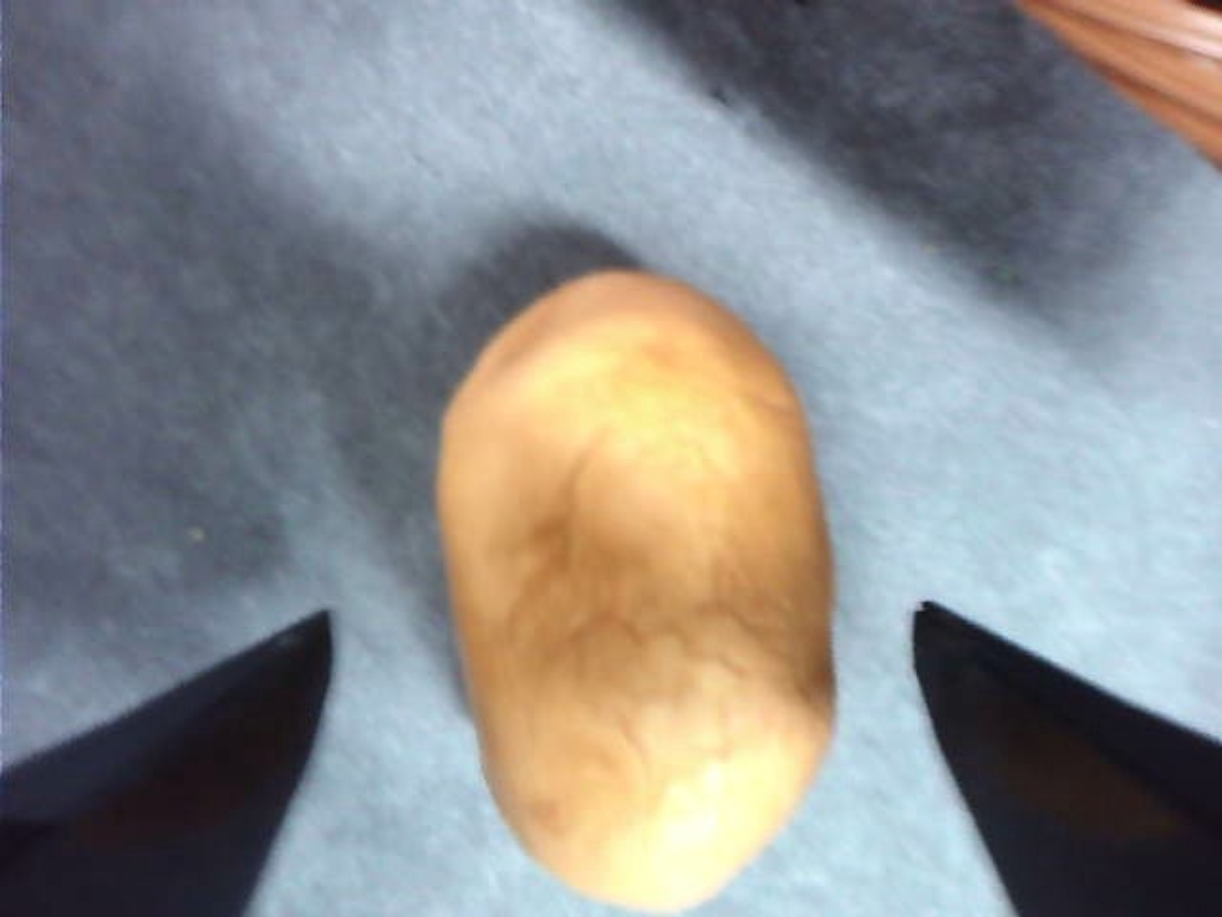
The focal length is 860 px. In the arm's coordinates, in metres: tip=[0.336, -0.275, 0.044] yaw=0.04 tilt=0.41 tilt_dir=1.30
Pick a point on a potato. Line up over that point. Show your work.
Potato: at (642, 595)
Where the gripper would land: (624, 635)
Error right in the image ≈ -0.001 m
Error up in the image ≈ 0.010 m
Image right, in the arm's axes = (cos(yaw), sin(yaw)) = (cos(0.04), sin(0.04)) = (0.999, 0.040)
Image up, in the arm's axes = (-sin(yaw), cos(yaw)) = (-0.040, 0.999)
Move = error right × image right + error up × image up = -0.001 × (0.999, 0.040) + 0.010 × (-0.040, 0.999) = (-0.001, 0.010) m
Target = tip + move = (0.336, -0.275) + (-0.001, 0.010) = (0.335, -0.265) m
Length of the move = √((-0.001)² + 0.010²) = 0.010 m
Lined up before the move (within 0.02 m)? 0.010 < 0.02, so yes
